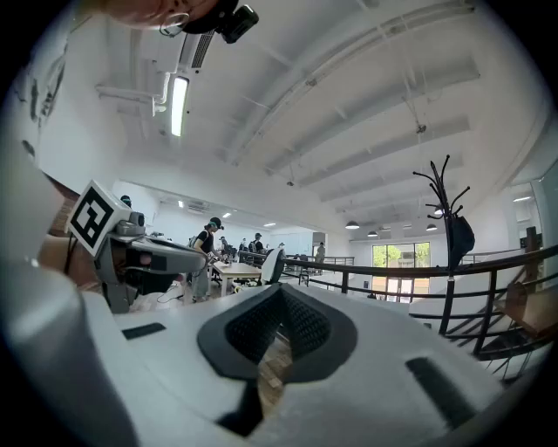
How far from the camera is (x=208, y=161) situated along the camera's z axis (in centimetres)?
325.3

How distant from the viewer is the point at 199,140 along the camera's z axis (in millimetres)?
2775

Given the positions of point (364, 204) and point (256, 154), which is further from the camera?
point (364, 204)

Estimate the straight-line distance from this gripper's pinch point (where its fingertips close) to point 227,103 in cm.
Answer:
302.6

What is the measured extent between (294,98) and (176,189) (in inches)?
128.56

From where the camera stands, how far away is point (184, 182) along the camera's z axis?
287.1cm

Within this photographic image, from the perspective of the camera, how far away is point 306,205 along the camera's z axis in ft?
17.25

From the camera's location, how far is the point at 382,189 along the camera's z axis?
4.13m

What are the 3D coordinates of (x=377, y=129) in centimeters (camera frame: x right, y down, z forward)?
(215.1, -201.8, 222.1)

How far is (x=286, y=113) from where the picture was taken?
7.279 feet

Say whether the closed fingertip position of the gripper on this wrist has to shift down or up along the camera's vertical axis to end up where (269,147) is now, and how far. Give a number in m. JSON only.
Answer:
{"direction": "up", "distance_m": 1.924}

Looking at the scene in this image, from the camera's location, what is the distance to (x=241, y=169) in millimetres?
3818

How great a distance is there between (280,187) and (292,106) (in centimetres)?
288.9

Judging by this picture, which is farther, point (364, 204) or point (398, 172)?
point (364, 204)

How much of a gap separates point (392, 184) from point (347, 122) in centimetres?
306.8

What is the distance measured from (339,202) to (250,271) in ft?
16.69

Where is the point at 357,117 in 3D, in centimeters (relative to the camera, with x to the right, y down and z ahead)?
(148.1, -197.3, 195.0)

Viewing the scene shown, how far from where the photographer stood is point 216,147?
3.11 metres

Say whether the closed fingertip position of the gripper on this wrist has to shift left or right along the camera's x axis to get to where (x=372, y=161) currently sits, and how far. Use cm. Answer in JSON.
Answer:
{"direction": "right", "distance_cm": 265.9}

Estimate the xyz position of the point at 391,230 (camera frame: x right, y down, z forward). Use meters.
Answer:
(5.340, 0.551, 5.247)

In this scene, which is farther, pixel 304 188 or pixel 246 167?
pixel 304 188

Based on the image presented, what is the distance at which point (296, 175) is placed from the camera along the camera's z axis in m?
4.44

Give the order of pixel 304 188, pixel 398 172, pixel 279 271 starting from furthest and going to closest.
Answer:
pixel 304 188 > pixel 398 172 > pixel 279 271

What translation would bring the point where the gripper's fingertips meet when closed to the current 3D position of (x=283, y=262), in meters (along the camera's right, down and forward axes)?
(0.041, 0.518, 1.598)

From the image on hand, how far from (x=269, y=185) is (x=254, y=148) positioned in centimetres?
142.2

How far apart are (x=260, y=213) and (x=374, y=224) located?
589.4 centimetres

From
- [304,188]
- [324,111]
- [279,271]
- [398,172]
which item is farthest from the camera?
[304,188]
